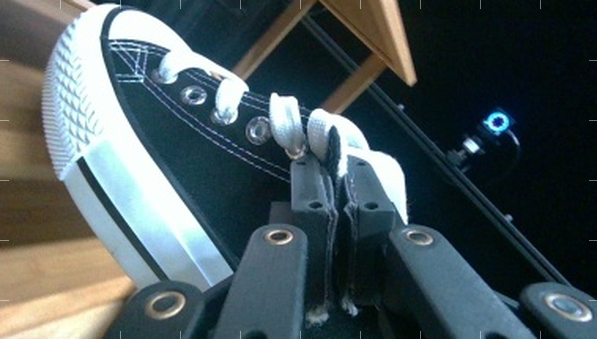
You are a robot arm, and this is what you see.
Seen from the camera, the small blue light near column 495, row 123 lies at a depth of 112.9 centimeters.
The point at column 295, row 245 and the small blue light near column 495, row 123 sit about 125.3 centimeters from each other.
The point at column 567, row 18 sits 108.8 centimeters from the camera.
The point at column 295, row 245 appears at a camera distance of 7.1 centimeters.
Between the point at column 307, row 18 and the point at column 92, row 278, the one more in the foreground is the point at column 92, row 278.
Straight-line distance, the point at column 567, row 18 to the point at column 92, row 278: 143.0 centimeters.
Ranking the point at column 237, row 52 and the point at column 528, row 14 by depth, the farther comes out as the point at column 237, row 52.
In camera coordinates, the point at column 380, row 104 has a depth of 123.7 centimeters.
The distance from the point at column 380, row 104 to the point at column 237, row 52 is 65.3 centimeters.
